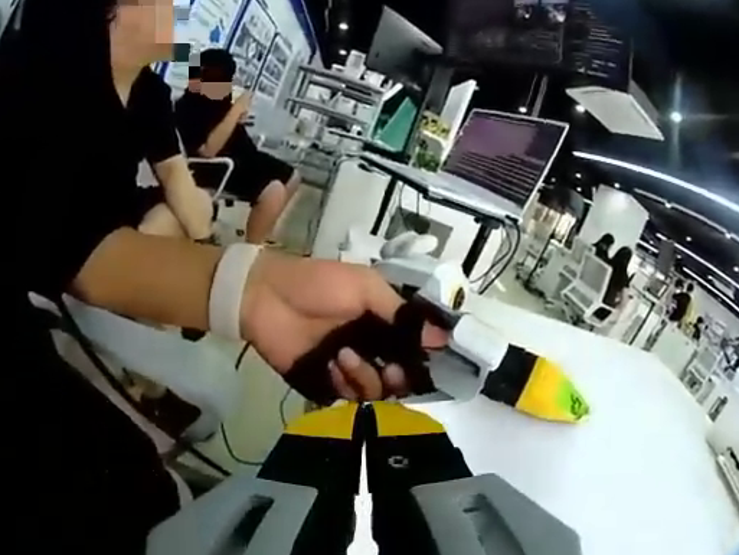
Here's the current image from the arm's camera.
pixel x=180, y=365 vs pixel x=186, y=222 farther	Pixel x=186, y=222.
camera-to-pixel x=219, y=41 distance	1.47 m.
pixel x=255, y=201 observed depth	1.47 m.
pixel x=180, y=365 to pixel x=265, y=313 straight line	0.15 m.
viewer distance to pixel x=620, y=205	4.04 m.
pixel x=177, y=80 depth (from camera)	1.26 m.
pixel x=265, y=313 depth value	0.18 m.
